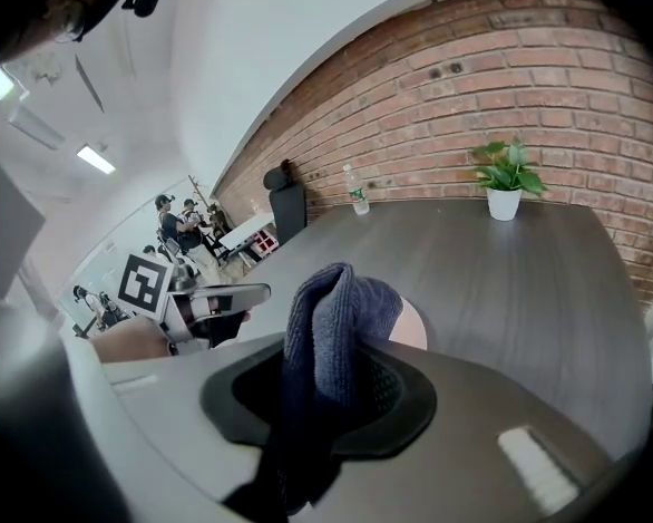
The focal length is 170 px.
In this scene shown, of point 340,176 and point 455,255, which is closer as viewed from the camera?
point 455,255

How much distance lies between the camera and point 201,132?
132.0 cm

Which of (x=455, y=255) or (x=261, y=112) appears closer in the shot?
(x=455, y=255)

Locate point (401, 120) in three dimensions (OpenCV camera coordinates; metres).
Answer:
(0.282, -0.510, 0.471)

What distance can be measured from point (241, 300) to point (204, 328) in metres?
0.07

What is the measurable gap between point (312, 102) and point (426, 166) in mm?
617

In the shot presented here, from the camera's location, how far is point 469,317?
0.817ft

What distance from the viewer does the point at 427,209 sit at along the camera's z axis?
56.4 centimetres

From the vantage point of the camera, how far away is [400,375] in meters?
0.05

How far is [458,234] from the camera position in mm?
404

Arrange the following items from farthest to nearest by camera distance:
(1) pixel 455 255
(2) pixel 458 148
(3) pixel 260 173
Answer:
(3) pixel 260 173, (2) pixel 458 148, (1) pixel 455 255

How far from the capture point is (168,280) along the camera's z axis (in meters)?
0.14

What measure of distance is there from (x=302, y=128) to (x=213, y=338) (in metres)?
1.01

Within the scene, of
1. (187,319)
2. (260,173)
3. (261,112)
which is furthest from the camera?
(260,173)

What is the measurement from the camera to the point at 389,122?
0.50m

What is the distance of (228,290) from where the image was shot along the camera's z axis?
0.19 m

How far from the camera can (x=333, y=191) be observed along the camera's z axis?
954mm

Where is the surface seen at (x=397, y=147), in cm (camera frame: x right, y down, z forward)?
(28.5, -44.7, 55.8)

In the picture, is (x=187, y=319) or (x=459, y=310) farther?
(x=459, y=310)

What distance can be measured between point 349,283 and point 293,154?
44.55 inches

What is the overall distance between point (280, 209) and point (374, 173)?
0.77 meters

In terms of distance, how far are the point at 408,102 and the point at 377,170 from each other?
0.32 m

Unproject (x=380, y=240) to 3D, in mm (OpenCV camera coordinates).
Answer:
(179, -69, 541)
